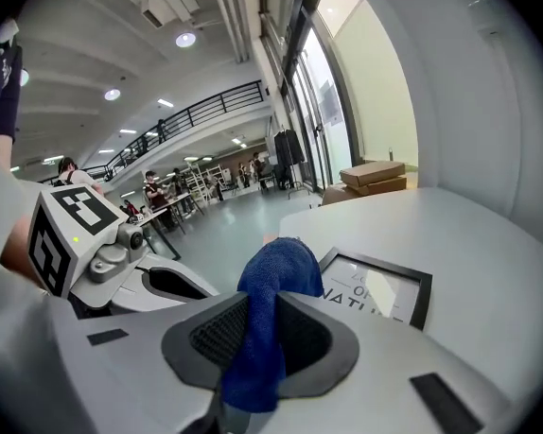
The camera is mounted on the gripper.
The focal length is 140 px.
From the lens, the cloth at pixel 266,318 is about 8.9 cm away.
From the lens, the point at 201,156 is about 458.5 cm away.
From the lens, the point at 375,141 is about 98.7 cm away.
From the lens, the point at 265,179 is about 428.5 cm away.
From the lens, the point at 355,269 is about 18.9 cm away.
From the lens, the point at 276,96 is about 297.2 cm away.
